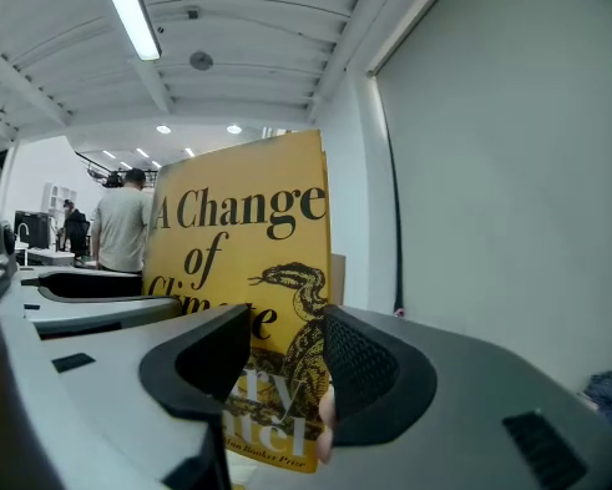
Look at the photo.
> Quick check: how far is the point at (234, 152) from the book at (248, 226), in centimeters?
It's about 5.3 cm.
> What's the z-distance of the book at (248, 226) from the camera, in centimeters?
Approximately 11.0 cm.
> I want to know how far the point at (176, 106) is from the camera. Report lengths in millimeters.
Estimated at 1612 mm.
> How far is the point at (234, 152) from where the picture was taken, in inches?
Maybe 4.4 in.
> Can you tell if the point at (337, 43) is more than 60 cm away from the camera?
yep
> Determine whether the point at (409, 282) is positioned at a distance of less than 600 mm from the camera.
nope
